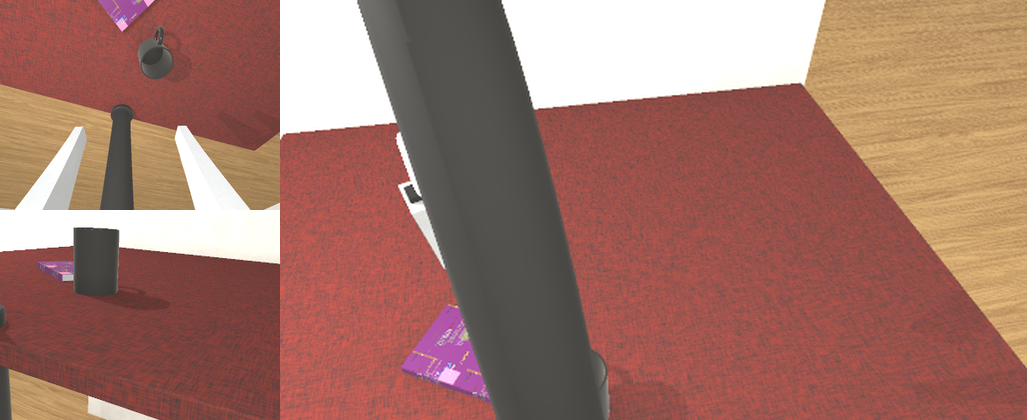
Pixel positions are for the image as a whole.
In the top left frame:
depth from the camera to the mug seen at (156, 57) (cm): 44.8
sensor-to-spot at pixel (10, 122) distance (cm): 163.9
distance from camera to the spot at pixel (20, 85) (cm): 46.5
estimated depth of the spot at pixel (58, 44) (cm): 40.5
